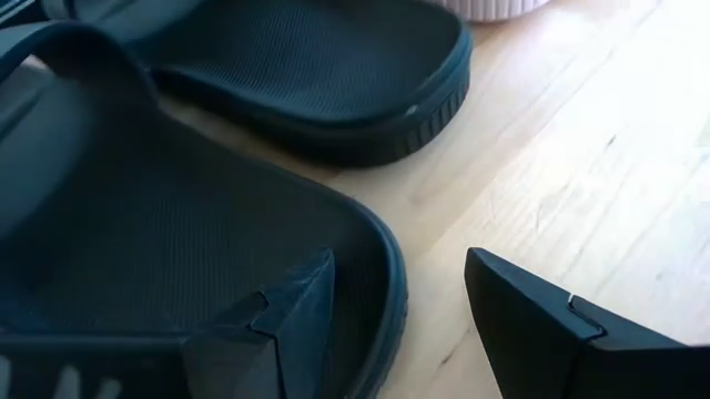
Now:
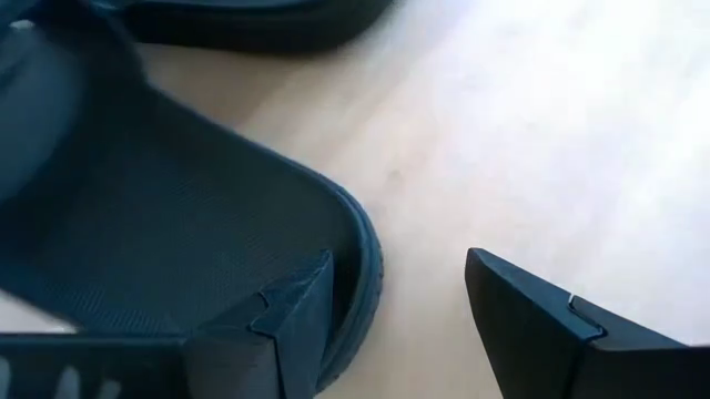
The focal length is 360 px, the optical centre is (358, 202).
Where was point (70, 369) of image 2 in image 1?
on the gripper
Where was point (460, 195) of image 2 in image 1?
hidden
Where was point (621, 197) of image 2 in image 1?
out of view
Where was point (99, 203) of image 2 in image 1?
[111, 296]
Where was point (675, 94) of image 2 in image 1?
out of view
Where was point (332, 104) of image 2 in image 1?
[392, 198]
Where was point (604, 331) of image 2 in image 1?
on the gripper
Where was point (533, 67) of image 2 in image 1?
[641, 173]
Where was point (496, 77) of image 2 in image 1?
[595, 182]
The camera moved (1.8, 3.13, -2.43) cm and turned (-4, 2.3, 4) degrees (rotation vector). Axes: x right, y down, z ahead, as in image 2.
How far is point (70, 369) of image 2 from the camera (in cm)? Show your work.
Same point in image 1: it moves with the camera, so can't triangulate
Depth ≈ 3.5 cm
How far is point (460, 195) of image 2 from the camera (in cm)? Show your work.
Same point in image 1: hidden, so can't triangulate
Depth ≈ 13.4 cm
